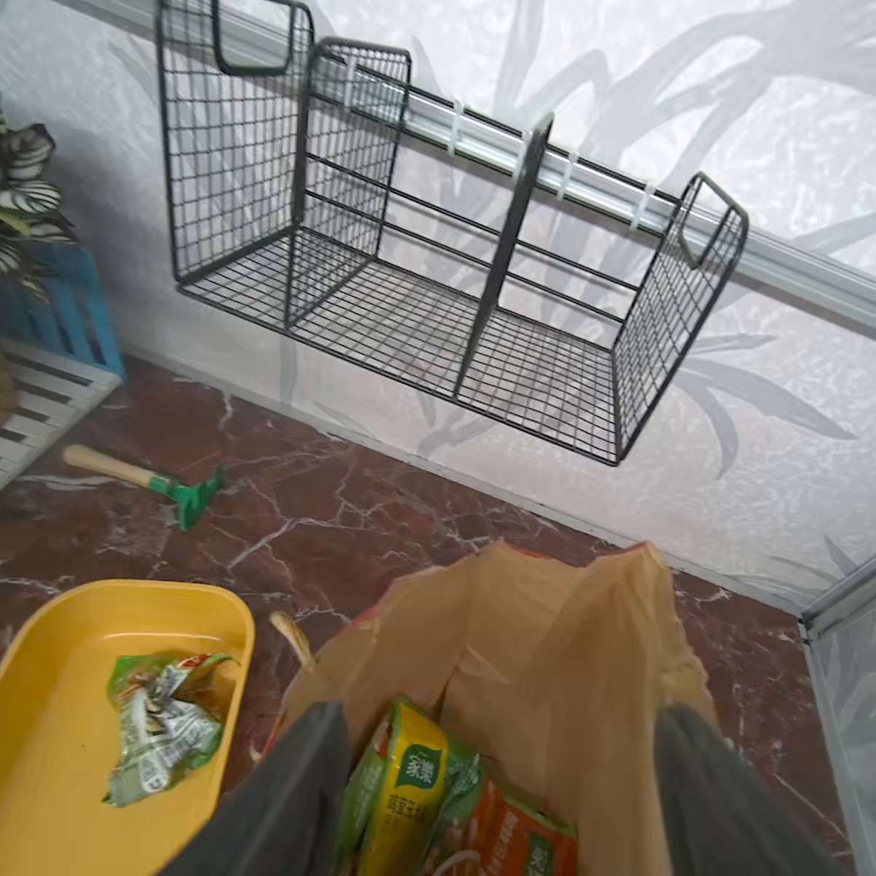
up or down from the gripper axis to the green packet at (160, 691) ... Down.
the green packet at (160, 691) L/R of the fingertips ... Left.
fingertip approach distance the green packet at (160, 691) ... 0.187 m.
